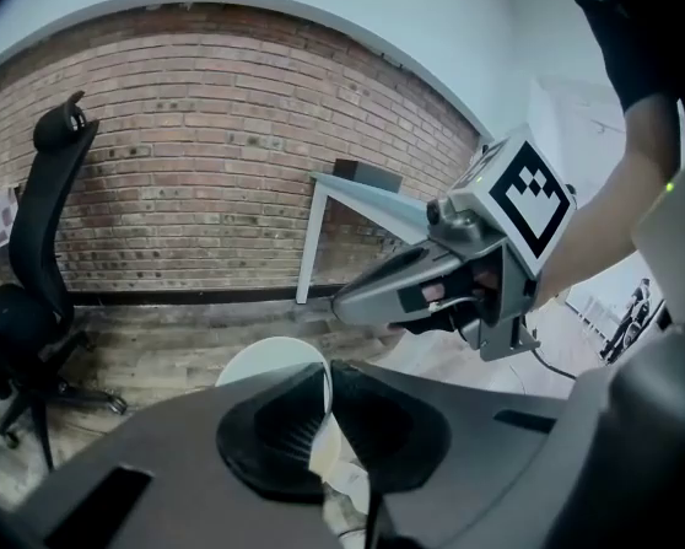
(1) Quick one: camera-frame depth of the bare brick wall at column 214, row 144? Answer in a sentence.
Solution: In this image, the depth of the bare brick wall at column 214, row 144 is roughly 54.3 cm.
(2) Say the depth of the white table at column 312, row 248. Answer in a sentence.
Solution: The white table at column 312, row 248 has a depth from the camera of 97.0 cm.
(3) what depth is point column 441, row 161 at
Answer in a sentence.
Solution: Measured from the camera, point column 441, row 161 is 107.7 cm away.
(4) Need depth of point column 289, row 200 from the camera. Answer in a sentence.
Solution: Point column 289, row 200 appears at a camera distance of 82.0 cm.
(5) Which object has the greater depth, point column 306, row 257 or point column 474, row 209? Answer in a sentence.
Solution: Between point column 306, row 257 and point column 474, row 209, the one lying at greater depth is point column 306, row 257.
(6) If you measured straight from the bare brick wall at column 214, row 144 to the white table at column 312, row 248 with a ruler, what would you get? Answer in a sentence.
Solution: Measured in 3D, the distance from the bare brick wall at column 214, row 144 to the white table at column 312, row 248 is 66.6 cm.
